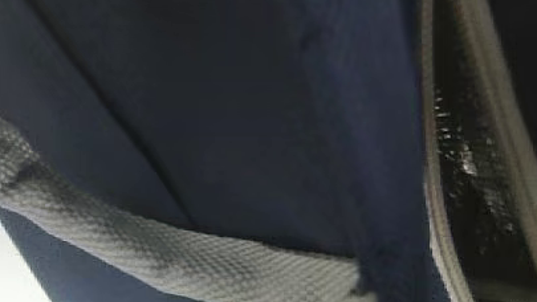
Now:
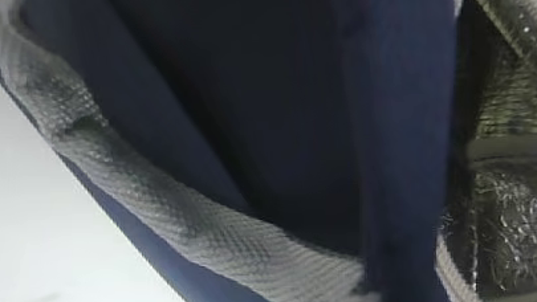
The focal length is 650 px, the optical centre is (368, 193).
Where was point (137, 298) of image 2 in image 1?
out of view
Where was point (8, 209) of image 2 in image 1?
out of view
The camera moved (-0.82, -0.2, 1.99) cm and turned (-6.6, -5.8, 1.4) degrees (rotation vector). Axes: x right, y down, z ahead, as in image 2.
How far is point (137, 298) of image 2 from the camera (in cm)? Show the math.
Match in image 1: out of view, so can't triangulate
Depth by eye ≈ 28.8 cm
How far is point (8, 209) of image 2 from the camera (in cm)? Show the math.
Match in image 1: out of view, so can't triangulate
Depth by eye ≈ 26.5 cm
